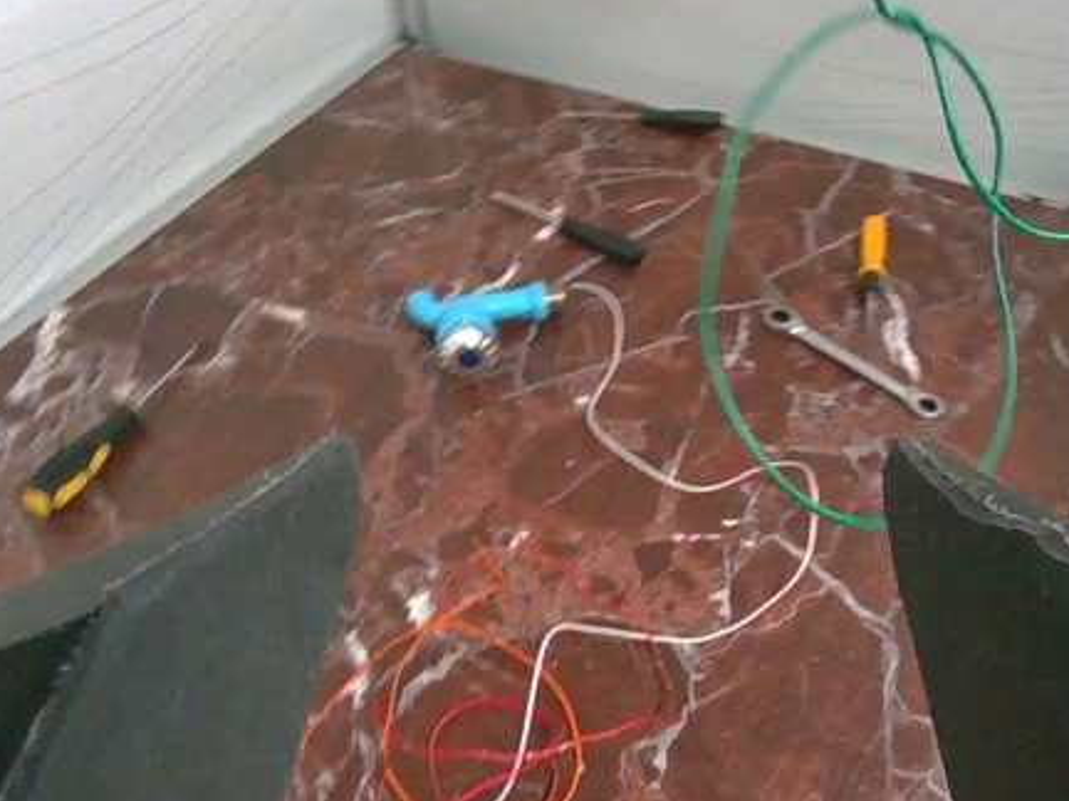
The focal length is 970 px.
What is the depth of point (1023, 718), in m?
0.098
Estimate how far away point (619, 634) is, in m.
0.505
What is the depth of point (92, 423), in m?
0.607
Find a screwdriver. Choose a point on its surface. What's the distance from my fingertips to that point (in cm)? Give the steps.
Where the fingertips would meet: at (583, 453), depth: about 15.0 cm
Screwdriver: at (72, 468), depth: about 55.7 cm
Forward = object depth - fingertip depth = 55.7 - 15.0 = 40.7 cm
Right of the fingertips: about -31.4 cm
Down from the fingertips: about 5.8 cm
Distance = sqrt(forward^2 + right^2 + down^2) = sqrt(40.7^2 + (-31.4)^2 + 5.8^2) = 51.7 cm
